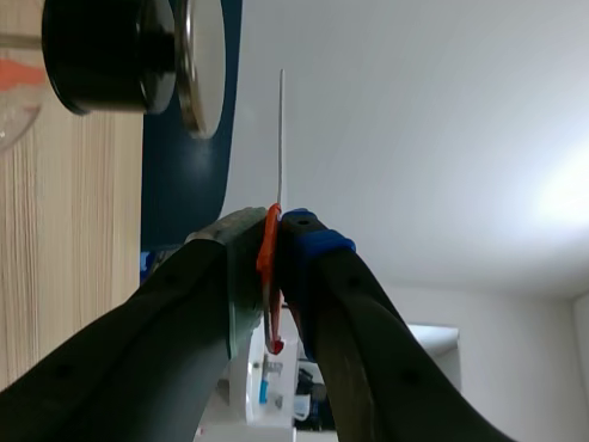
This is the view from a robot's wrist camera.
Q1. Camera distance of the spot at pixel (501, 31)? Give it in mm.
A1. Roughly 1029 mm

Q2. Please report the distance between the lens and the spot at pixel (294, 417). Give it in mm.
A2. Roughly 2334 mm

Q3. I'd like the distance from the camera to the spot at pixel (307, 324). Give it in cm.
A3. Roughly 10.5 cm

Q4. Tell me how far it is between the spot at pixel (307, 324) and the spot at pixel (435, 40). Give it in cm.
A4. Roughly 111.2 cm

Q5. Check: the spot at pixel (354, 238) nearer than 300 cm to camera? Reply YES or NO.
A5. YES

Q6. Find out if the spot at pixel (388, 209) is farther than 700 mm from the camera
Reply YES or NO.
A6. YES

